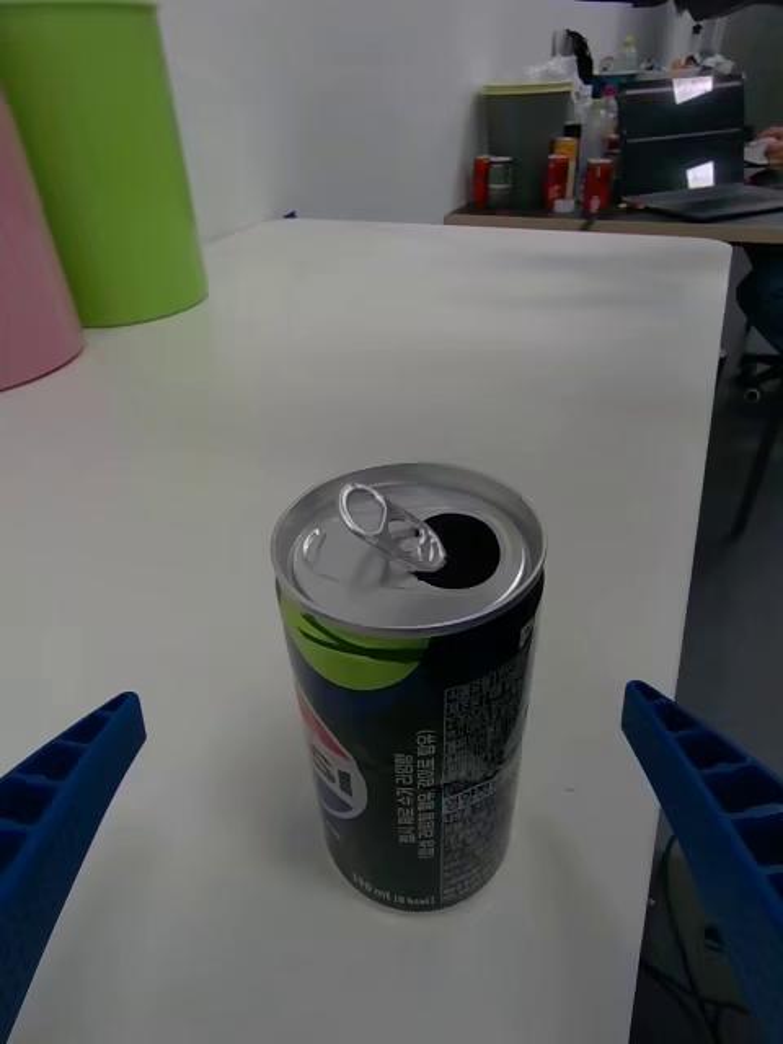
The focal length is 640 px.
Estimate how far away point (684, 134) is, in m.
1.51
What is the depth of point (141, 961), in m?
0.16
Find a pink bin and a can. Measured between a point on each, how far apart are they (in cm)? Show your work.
Pink bin: pixel (39, 323), depth: about 45.6 cm
Can: pixel (411, 628), depth: about 10.6 cm
Gap in the image plane: about 30.1 cm
Depth gap = 45.6 - 10.6 = 35.0 cm
Distance = sqrt(gap in the image plane^2 + depth gap^2) = sqrt(30.1^2 + 35.0^2) = 46.2 cm
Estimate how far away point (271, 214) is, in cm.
89.1
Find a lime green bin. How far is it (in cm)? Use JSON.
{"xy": [97, 118], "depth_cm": 46.7}
